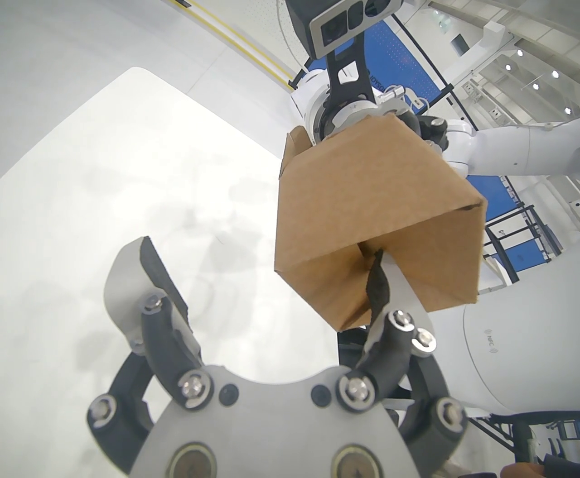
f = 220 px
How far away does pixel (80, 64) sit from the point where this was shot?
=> 105.7 centimetres
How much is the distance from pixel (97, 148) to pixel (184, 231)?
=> 18.8 centimetres
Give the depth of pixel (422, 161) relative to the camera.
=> 8.7 centimetres
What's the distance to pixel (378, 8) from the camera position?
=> 11.9 centimetres
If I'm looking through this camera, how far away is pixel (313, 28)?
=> 11.9 centimetres
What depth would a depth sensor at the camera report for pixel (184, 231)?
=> 35.9 centimetres
